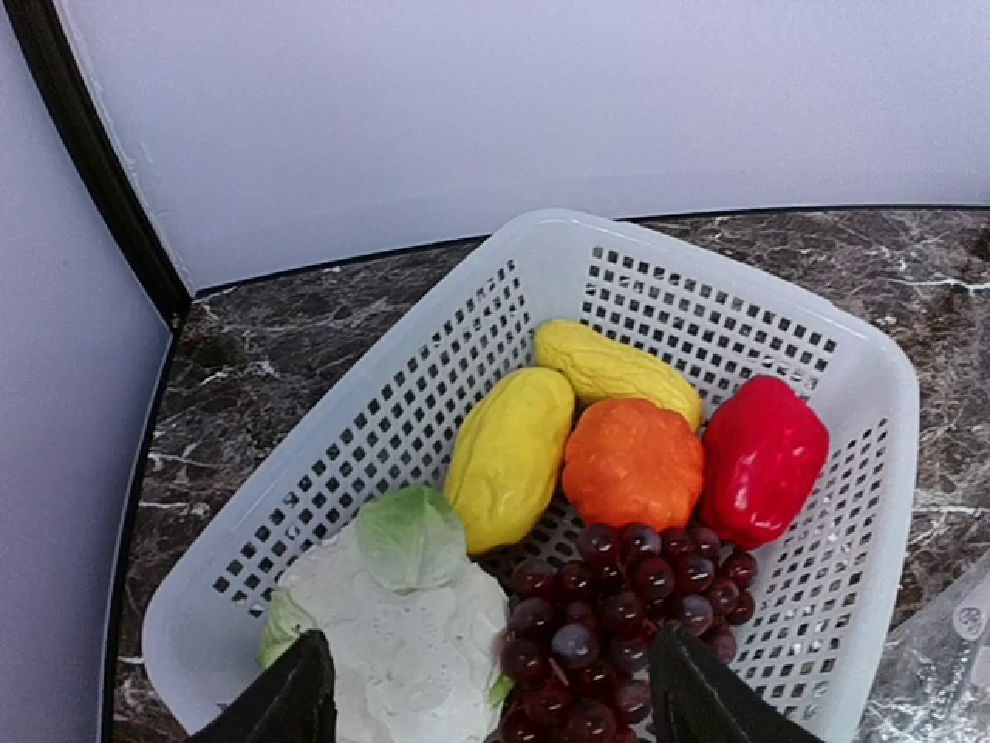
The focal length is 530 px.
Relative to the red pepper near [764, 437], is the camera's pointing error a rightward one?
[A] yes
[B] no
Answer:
B
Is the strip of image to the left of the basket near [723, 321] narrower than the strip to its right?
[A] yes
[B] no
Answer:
B
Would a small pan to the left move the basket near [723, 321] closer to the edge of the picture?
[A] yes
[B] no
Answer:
A
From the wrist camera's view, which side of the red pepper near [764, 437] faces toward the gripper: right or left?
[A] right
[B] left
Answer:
B
